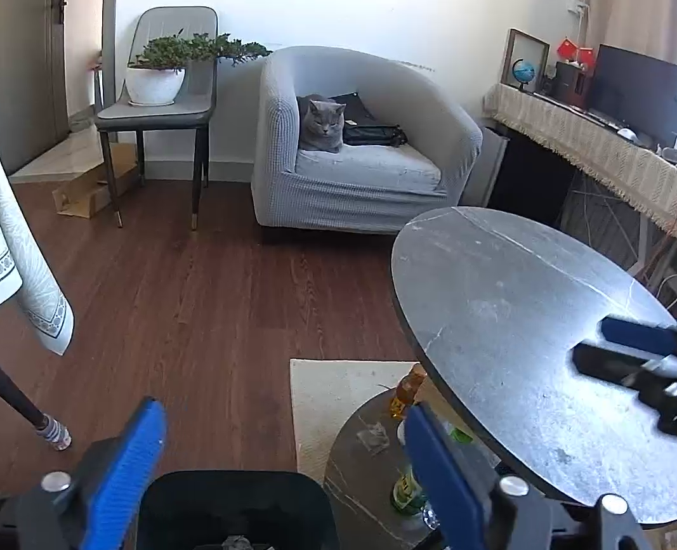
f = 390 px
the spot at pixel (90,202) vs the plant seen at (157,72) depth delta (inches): 8.4
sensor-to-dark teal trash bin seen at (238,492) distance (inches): 16.9
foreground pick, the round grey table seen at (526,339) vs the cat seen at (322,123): round grey table
